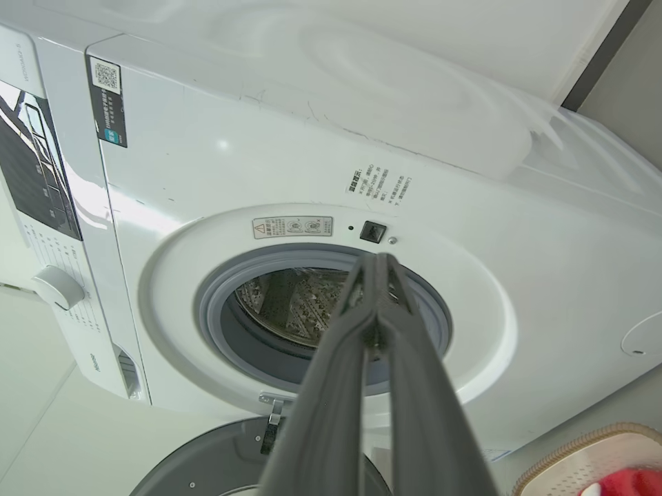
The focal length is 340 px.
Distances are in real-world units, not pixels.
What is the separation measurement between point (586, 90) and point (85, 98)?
0.960 metres

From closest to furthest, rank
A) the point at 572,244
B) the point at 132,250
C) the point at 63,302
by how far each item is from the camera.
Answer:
the point at 572,244 → the point at 132,250 → the point at 63,302

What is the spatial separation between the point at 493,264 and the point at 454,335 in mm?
158

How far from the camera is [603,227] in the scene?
11.05 inches

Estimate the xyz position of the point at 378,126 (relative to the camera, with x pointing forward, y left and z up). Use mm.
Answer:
(280, -40, 103)

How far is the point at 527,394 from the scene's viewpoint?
1.610 ft

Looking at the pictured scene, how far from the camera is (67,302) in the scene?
17.11 inches

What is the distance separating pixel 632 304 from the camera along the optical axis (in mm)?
341

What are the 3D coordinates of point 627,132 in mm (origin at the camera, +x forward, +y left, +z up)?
(595, -594, 233)

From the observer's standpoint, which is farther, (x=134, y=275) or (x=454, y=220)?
(x=134, y=275)

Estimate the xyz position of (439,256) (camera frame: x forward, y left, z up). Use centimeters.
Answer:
(35.0, -11.6, -0.9)

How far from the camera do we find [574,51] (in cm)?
68.1

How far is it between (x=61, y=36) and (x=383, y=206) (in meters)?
0.266

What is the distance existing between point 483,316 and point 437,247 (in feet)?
0.452

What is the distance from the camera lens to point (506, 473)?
68.8cm

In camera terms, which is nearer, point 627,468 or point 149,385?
point 627,468

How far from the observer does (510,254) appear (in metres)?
0.312

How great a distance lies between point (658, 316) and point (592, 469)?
0.234 m

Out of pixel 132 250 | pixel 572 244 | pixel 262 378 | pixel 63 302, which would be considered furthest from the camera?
pixel 262 378

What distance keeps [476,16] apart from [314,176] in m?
0.669

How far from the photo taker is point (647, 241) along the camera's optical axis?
0.936ft

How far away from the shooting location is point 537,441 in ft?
2.053

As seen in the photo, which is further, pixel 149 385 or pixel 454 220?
pixel 149 385
